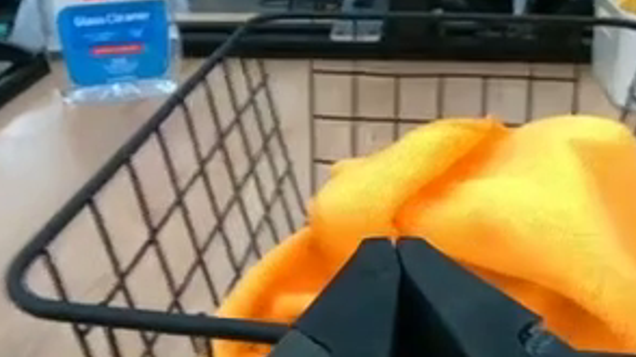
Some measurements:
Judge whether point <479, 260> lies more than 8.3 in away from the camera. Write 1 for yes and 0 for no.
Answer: 1
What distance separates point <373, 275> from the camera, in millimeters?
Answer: 90 mm
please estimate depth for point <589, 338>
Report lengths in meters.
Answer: 0.230 m
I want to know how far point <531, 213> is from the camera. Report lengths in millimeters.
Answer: 253 mm
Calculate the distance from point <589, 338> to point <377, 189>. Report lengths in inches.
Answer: 4.2 in
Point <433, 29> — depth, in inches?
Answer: 28.3 in
